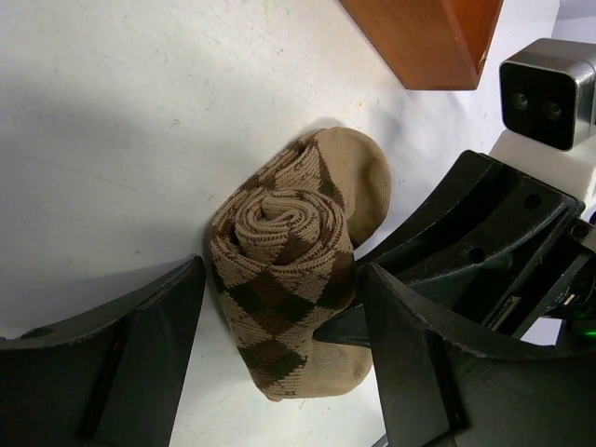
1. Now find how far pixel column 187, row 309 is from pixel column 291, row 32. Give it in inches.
around 5.0 inches
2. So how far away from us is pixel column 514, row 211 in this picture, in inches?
around 6.4 inches
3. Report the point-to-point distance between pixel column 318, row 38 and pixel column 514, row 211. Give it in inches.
around 4.8 inches
